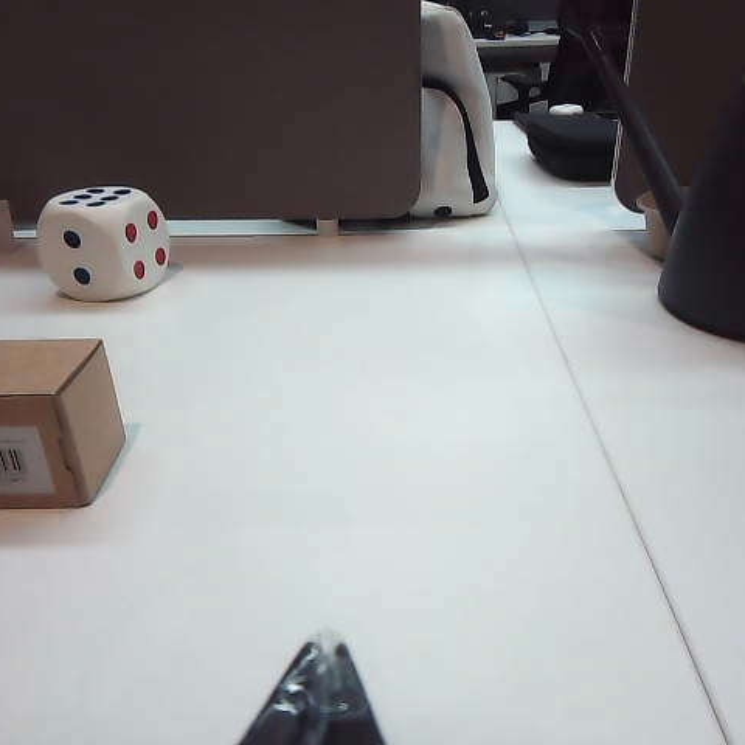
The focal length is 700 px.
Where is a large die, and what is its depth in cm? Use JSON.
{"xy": [104, 249], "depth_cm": 58.0}
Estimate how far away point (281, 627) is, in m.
0.29
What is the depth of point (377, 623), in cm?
29.4
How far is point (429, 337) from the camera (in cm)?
53.5
